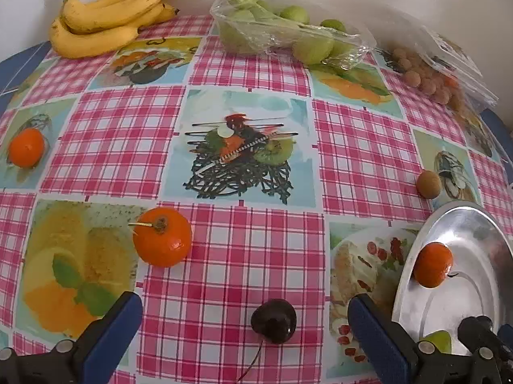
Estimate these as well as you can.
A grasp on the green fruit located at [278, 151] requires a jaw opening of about 32 millimetres.
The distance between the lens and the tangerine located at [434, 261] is 142 millimetres.
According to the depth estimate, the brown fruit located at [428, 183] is 183 millimetres from the camera.
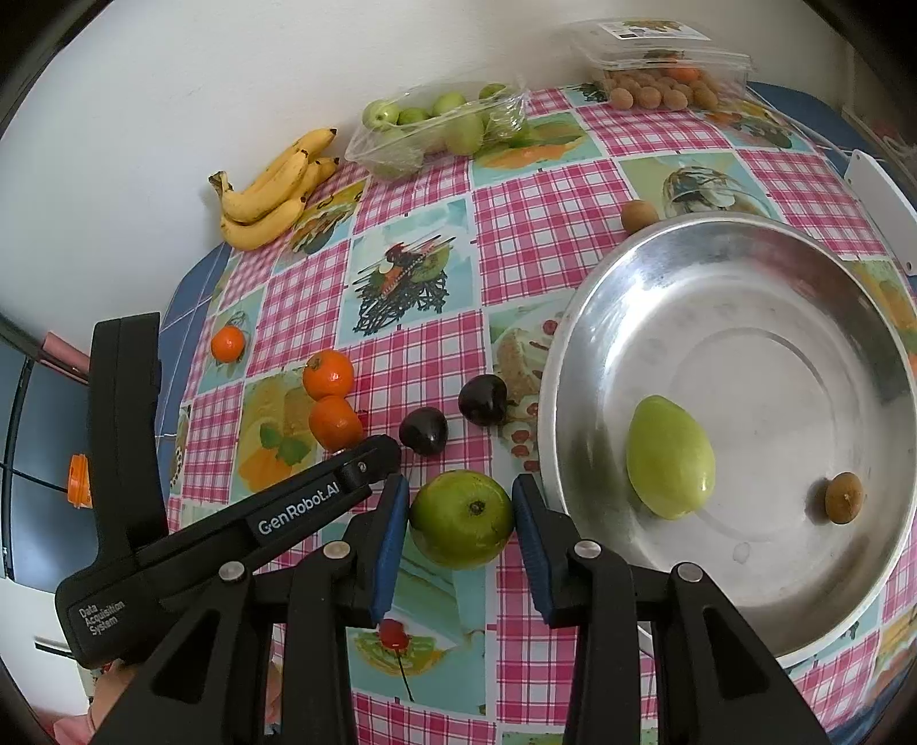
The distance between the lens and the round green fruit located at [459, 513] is 102 millimetres.
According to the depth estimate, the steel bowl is 156 millimetres from the camera.
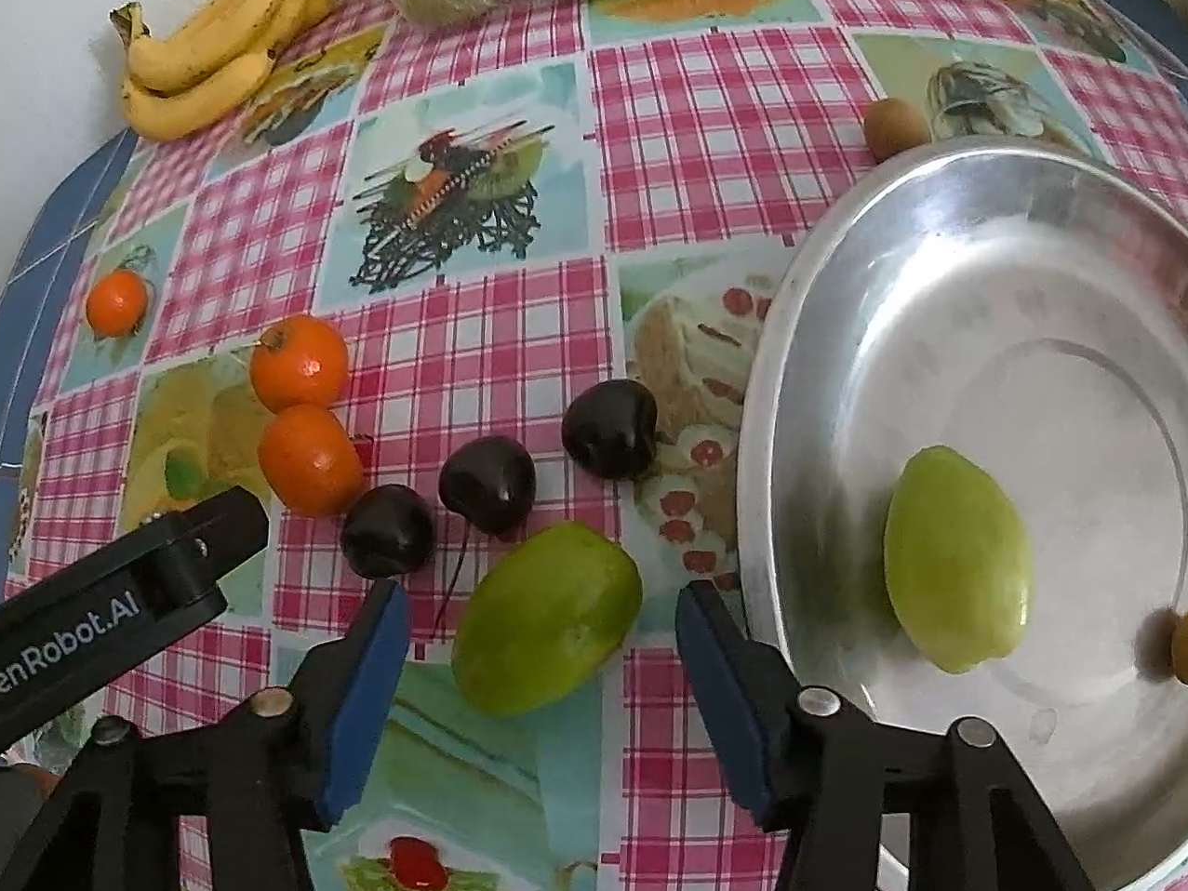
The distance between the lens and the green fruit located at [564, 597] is 126 millimetres.
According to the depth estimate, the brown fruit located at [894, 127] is 149 millimetres from the camera.
